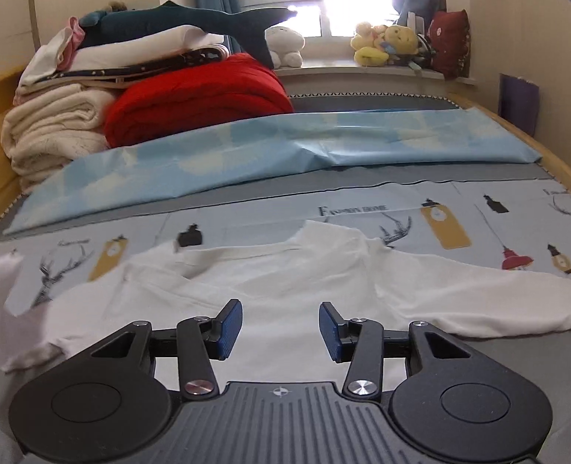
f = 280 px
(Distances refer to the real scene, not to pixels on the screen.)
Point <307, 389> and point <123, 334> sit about 6.2 cm from each other.
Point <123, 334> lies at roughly 7.6 cm from the camera.
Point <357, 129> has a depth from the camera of 70.9 cm.
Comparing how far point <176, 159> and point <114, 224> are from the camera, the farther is point <176, 159>.
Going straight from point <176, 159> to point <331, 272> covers 53.7 cm.
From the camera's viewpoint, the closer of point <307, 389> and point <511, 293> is point <307, 389>.
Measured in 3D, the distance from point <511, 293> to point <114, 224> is 76.7 cm.
